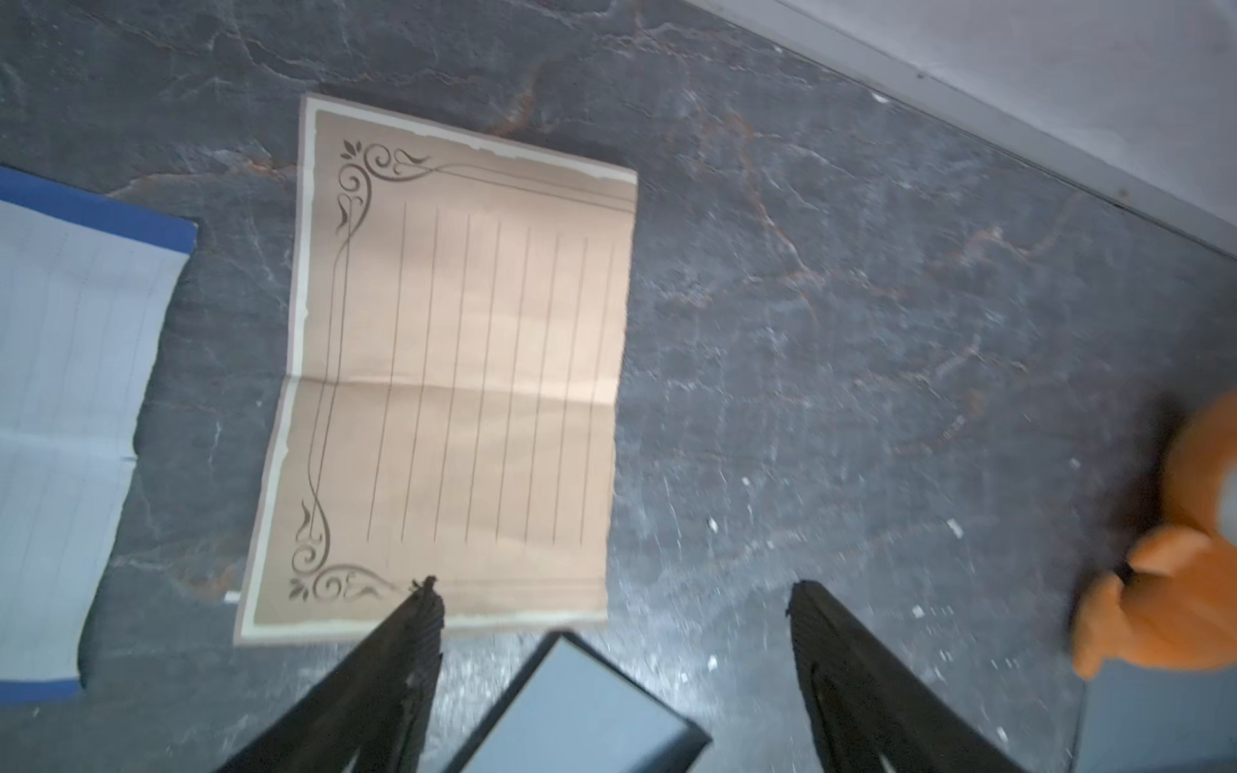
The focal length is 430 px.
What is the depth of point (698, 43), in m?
0.198
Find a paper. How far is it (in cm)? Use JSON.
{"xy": [440, 460], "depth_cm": 17.4}
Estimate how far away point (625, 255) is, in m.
0.193
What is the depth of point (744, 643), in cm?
22.6
